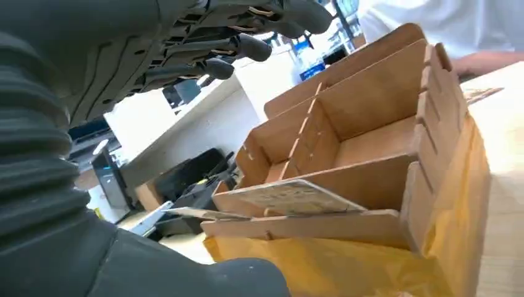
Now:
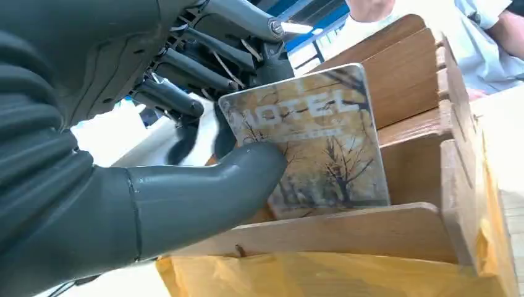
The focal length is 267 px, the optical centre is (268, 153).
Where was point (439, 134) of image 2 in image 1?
[409, 156]
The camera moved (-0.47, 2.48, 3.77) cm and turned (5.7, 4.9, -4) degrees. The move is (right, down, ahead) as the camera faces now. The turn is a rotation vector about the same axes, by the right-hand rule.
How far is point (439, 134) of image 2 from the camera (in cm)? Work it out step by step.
Same point in image 1: (409, 156)
Lens distortion: small
Without the rotation = (409, 156) rotated by (-5.7, -4.9, 4) degrees = (381, 191)
Shift in x = 381 - 439 = -58 px
Pixels from centre = 381 - 268 = 113 px
Depth = (focal length * move right - pixels from centre * move ahead) / shift = (267 * (-0.47) - 113 * 3.77) / (-58) = (-125.49 - 426.01) / (-58) = -551.5 / (-58) = 9.5 cm
